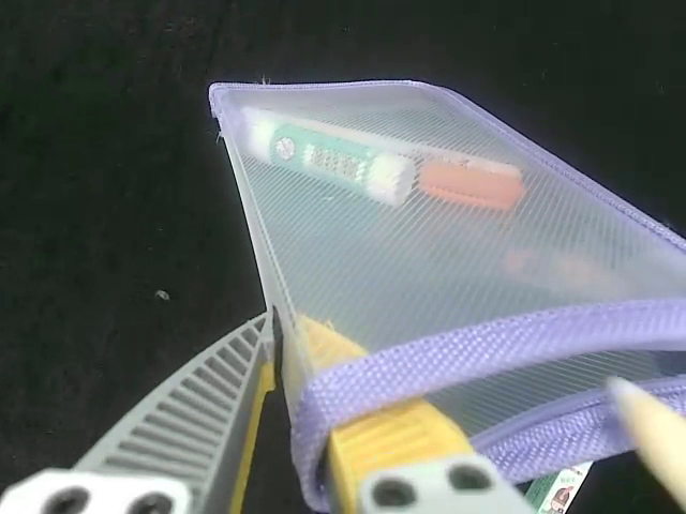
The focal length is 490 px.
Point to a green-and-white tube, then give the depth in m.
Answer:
[323,155], 0.221 m

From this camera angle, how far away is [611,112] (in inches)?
11.20

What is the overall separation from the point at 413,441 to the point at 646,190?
27.3cm

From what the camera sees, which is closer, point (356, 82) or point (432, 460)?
point (432, 460)

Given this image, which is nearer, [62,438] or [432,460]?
[432,460]

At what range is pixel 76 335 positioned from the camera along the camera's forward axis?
0.820ft

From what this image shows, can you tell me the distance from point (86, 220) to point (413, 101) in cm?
18.0

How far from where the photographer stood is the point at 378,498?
7.4 centimetres

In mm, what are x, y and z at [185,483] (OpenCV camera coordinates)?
(-23, 37, 78)

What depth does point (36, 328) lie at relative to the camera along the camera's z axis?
0.247 metres

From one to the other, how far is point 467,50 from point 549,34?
49 mm

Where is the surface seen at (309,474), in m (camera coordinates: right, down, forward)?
(-0.004, 0.046, 0.099)

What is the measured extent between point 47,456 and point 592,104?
35.3 cm

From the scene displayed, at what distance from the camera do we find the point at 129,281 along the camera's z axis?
0.828 ft

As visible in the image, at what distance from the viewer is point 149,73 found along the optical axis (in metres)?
0.251

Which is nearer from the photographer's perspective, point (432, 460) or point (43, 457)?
point (432, 460)

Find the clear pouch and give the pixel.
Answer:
(429,258)

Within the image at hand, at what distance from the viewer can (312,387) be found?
0.097 metres

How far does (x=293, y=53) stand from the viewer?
260 millimetres
